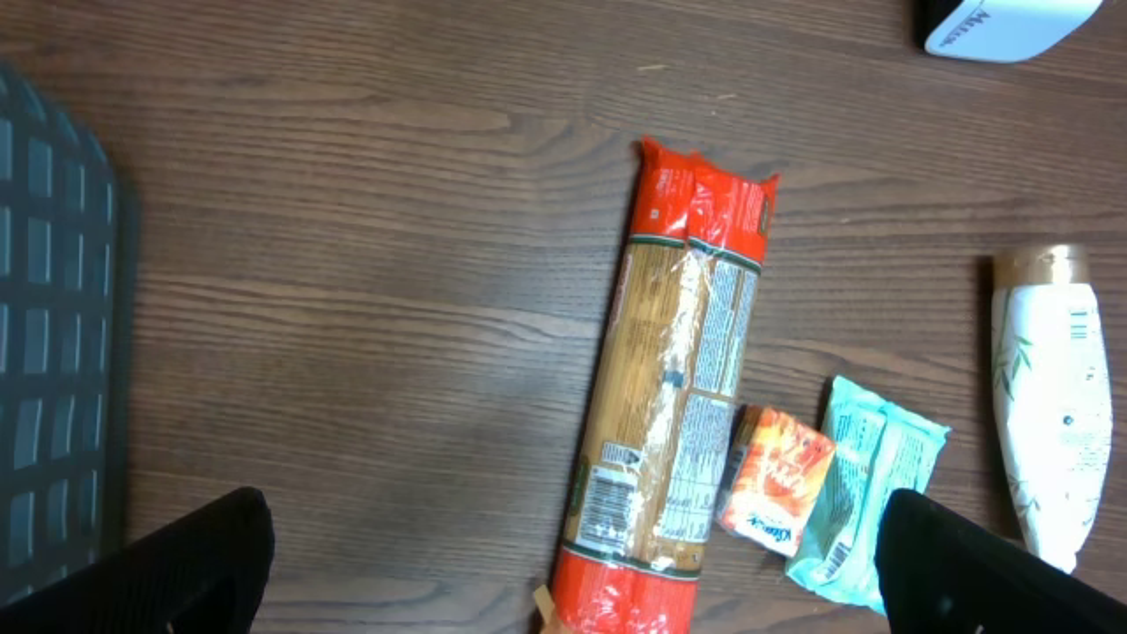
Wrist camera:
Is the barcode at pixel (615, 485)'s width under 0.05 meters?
yes
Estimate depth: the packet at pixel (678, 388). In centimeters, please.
31.9 centimeters
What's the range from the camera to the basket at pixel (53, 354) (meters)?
0.248 meters
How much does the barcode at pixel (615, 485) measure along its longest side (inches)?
1.7 inches
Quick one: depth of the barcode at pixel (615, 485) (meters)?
0.317 meters
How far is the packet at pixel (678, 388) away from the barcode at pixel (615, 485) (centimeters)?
6.4 centimeters
